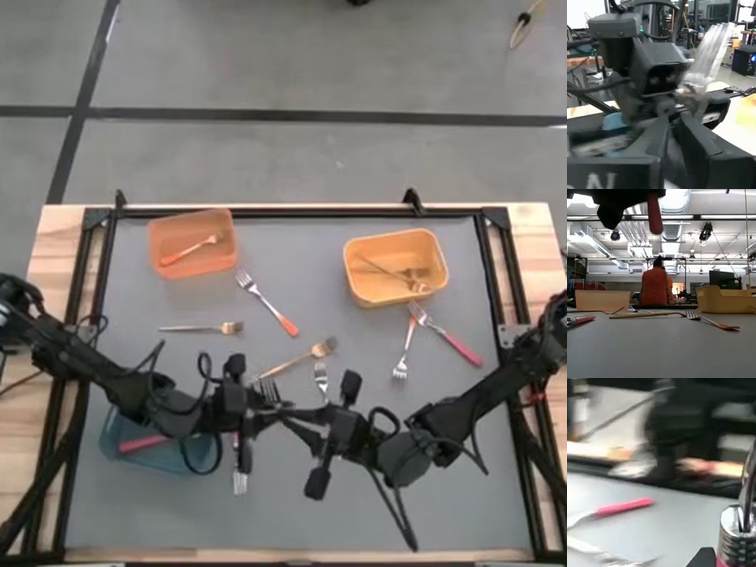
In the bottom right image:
What's the depth of the fork near (750,521) in this frame? About 73 millimeters from the camera.
depth from camera for the surface at (630,561) Somewhere near 410 millimeters.
I want the one farther from the camera, the surface at (619,385) or the surface at (729,474). The surface at (619,385) is farther.
Tell me the distance from the camera to the surface at (652,453). Approximately 597 millimeters.
How much distance separates the camera from the surface at (617,479)? Roughly 610 millimeters.
What's the camera's distance to the surface at (692,443)? Estimated at 582 millimeters.
Checking: how far is the surface at (647,428) from my camera right now? Its depth is about 561 millimeters.
